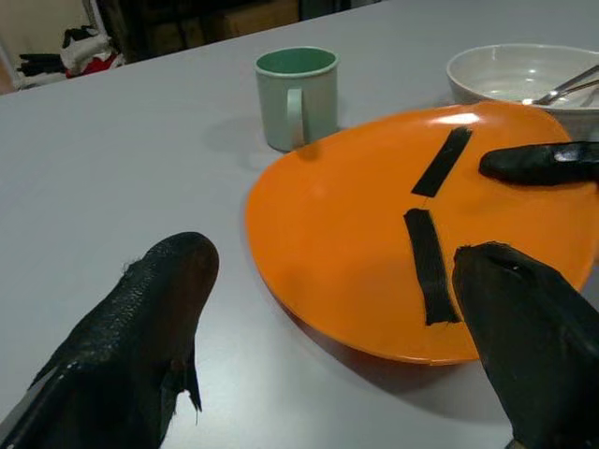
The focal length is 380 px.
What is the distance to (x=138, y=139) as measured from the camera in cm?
41.6

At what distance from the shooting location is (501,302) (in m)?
0.081

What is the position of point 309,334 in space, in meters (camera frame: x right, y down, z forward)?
(0.004, 0.062, 0.225)

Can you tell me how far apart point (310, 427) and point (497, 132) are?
0.845ft

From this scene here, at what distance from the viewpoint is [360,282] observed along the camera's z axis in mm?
239

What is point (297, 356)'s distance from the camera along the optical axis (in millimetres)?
217

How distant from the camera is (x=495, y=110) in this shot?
0.312 meters

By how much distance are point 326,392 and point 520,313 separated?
0.485 ft

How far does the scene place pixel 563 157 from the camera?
0.243 meters

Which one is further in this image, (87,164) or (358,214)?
(87,164)

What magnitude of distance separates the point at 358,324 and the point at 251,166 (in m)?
0.207

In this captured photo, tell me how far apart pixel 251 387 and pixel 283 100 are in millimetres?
238

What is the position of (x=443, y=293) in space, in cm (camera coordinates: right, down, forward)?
(8.1, 3.8, 22.2)

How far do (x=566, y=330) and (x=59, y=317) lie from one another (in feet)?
0.904

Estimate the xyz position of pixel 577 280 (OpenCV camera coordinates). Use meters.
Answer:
(0.139, 0.026, 0.194)

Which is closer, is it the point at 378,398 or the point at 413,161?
the point at 378,398

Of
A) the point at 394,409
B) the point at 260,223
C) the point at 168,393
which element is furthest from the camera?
the point at 260,223

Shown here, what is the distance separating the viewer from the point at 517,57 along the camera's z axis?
0.404 meters

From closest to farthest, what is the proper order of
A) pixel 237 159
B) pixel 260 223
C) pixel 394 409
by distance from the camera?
1. pixel 394 409
2. pixel 260 223
3. pixel 237 159

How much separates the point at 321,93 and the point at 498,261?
294 mm

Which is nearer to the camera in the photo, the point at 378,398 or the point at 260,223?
the point at 378,398

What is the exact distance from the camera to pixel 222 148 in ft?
1.290

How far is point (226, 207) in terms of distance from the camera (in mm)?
320
